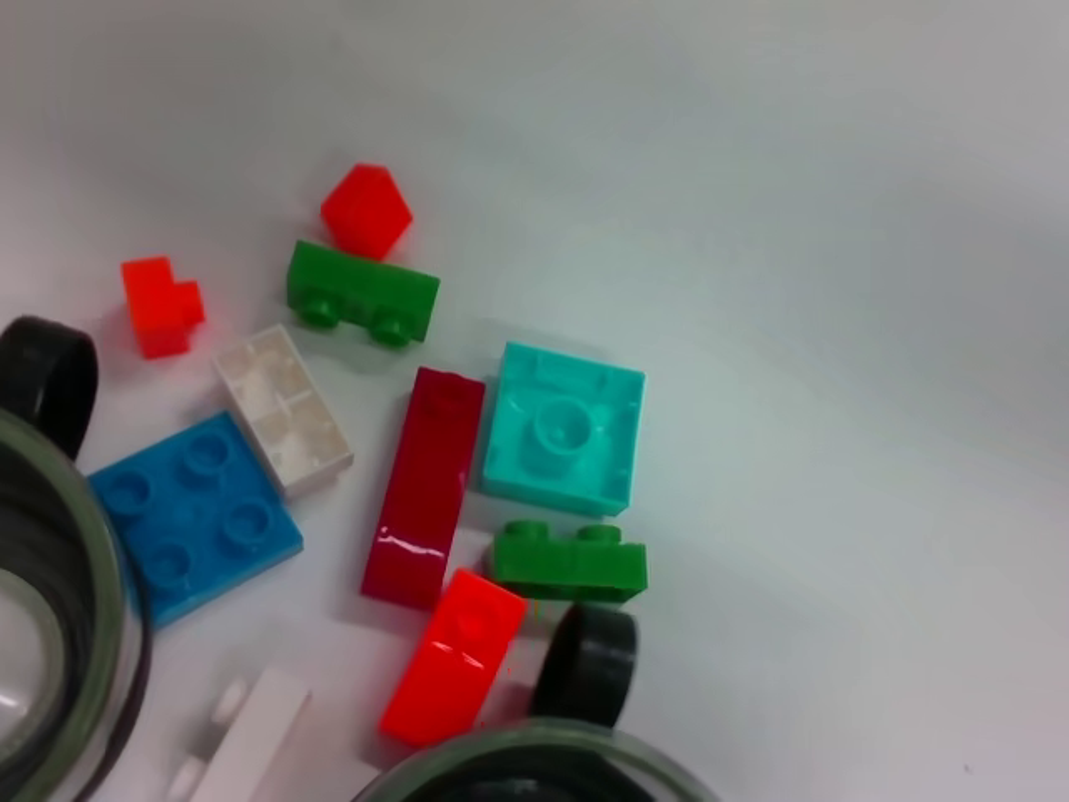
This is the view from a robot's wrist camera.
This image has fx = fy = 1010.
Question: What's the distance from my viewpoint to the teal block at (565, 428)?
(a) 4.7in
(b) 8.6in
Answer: b

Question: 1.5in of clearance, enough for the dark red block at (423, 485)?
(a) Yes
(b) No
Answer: a

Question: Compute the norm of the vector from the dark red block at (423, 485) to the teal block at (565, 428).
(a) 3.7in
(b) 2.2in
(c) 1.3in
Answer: c

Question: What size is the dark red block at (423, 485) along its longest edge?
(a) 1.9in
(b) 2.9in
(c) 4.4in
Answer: a

